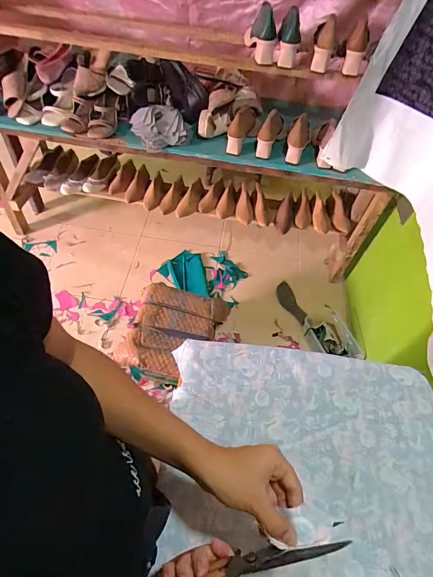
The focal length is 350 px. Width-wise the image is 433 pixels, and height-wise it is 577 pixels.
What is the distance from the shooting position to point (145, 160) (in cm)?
167.2

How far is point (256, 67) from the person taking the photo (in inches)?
42.66

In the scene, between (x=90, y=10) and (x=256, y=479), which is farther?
(x=90, y=10)

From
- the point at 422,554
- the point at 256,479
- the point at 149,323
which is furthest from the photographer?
the point at 149,323

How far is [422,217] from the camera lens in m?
1.12

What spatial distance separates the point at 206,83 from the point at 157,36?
26.1 centimetres

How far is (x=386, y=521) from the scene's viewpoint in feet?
1.73

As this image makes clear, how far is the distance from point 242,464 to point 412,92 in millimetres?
1150

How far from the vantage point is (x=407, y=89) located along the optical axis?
1023mm

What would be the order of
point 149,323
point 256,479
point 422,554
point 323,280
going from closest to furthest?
1. point 256,479
2. point 422,554
3. point 149,323
4. point 323,280

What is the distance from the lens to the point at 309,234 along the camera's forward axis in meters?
1.81

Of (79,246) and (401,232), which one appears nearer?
(401,232)

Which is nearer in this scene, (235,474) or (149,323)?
(235,474)

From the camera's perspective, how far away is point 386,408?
24.59 inches

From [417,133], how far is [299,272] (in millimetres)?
743

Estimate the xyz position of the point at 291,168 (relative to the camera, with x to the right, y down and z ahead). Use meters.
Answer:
(0.256, -0.412, 1.187)

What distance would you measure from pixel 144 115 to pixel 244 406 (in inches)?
41.37

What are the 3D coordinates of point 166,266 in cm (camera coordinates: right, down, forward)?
(-24.1, -10.7, 168.1)

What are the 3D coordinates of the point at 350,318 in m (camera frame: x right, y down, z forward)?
(0.581, 0.130, 1.503)

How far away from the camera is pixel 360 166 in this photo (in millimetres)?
1210

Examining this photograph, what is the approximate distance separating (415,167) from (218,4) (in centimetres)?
92.2

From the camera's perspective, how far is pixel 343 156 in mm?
1172

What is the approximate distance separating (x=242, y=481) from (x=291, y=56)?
47.65 inches
